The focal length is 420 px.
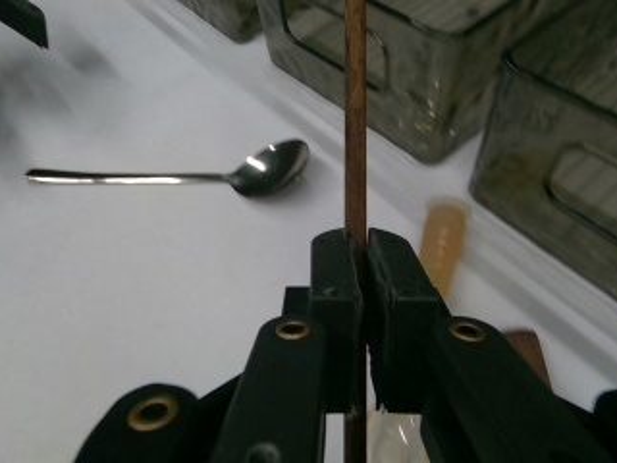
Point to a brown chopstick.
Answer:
(355, 116)

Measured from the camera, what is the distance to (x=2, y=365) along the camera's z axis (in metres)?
0.198

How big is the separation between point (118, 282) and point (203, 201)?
6.1cm

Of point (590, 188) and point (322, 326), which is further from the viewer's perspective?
point (590, 188)

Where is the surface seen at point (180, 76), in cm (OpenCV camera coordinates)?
(-9.2, -11.2, 30.3)

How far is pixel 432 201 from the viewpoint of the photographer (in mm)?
211

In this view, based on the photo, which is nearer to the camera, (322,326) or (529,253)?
(322,326)

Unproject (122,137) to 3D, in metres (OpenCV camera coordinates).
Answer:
(-0.122, -0.061, 0.275)

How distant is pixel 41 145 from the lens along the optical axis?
0.284 meters

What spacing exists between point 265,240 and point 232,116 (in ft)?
0.326

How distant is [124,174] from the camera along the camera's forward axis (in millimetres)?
256

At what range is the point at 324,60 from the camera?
23.7 cm

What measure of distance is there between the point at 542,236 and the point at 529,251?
10 mm

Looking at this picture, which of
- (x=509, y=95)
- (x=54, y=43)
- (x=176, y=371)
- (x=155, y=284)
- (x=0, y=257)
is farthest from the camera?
(x=54, y=43)

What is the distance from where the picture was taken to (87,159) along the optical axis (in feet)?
0.882

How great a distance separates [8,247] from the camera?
238mm

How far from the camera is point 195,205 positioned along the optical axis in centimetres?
23.3

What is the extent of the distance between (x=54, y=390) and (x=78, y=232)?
0.287ft
